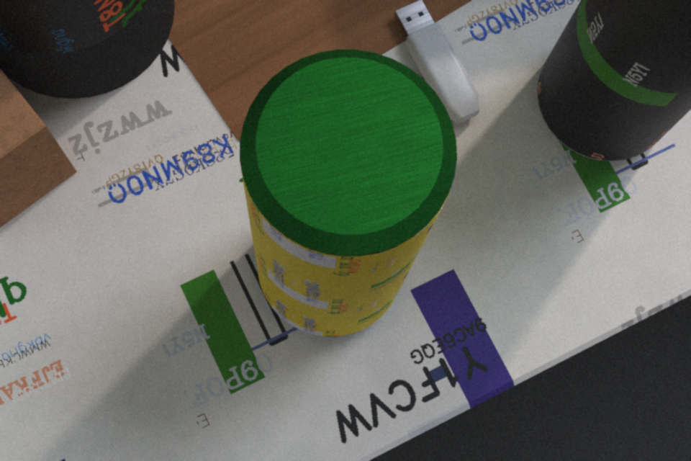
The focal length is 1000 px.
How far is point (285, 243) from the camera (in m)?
0.24
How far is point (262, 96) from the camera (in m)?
0.24
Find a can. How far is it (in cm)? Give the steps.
Location: (342, 185)
Endpoints: (248, 207), (454, 173)
Apparent size = √((454 - 248)² + (207 - 173)²) = 209 px
True size ≈ 5.1 cm
Depth = focal length × true size / apparent size = 1000 × 5.1 / 209 = 24.4 cm
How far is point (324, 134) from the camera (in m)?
0.24
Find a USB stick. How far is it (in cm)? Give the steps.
Location: (438, 61)
Endpoints: (406, 5), (469, 118)
Apparent size = √((469 - 406)² + (118 - 5)²) = 129 px
True size ≈ 5.2 cm
Depth = focal length × true size / apparent size = 1000 × 5.2 / 129 = 40.3 cm
